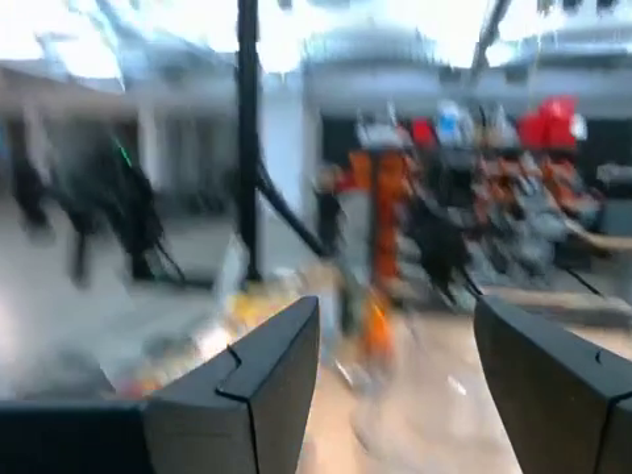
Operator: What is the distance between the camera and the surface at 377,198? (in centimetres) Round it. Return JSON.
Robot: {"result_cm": 278}
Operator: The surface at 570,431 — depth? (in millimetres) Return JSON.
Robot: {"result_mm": 63}
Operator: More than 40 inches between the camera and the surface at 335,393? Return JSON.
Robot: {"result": false}
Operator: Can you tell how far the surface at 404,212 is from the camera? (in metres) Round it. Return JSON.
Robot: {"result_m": 0.62}
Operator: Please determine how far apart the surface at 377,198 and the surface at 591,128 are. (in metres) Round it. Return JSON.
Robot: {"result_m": 2.85}
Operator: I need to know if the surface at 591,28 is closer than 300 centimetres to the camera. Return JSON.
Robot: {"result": false}
